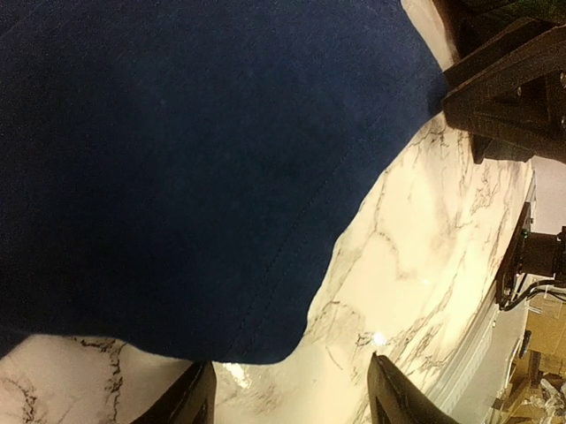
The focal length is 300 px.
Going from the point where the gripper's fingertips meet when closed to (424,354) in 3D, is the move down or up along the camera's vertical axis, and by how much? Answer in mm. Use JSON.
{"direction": "down", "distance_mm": 50}

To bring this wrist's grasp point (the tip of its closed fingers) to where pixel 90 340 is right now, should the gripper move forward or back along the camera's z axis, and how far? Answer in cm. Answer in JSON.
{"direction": "back", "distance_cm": 2.1}

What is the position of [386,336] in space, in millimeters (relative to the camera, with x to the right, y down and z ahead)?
(57, 69, 158)

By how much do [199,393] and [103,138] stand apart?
0.078 metres

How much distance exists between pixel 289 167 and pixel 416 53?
3.71 inches

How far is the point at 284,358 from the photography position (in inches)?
4.49

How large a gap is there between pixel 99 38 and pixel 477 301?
0.339 m

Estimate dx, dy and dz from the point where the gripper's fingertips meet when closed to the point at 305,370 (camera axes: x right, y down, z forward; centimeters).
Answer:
(0.7, 1.6, 3.0)

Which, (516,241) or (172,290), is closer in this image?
(172,290)

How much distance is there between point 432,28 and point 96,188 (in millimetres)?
229

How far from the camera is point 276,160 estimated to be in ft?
0.329

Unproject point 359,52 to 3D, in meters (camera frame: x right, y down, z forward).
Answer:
(0.030, -0.071, 0.112)

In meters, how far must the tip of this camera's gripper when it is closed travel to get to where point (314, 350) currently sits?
0.034

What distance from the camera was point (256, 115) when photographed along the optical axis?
0.094 meters

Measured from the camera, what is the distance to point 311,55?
0.330 ft

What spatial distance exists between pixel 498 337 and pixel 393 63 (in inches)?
17.55

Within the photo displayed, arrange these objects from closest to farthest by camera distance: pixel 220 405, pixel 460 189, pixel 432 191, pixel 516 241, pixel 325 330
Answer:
pixel 220 405
pixel 325 330
pixel 432 191
pixel 460 189
pixel 516 241

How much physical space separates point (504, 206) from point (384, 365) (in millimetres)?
312

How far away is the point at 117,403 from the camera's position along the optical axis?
0.250 ft

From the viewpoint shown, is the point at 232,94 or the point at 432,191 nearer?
the point at 232,94

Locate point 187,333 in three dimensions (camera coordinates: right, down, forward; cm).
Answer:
(-3.3, 3.8, 8.9)

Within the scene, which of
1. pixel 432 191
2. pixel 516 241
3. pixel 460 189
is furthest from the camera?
pixel 516 241

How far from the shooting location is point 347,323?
0.135 m

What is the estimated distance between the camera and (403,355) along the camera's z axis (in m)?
0.173

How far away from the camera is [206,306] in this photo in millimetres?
92

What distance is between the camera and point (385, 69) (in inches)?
4.73

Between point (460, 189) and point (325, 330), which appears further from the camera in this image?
point (460, 189)
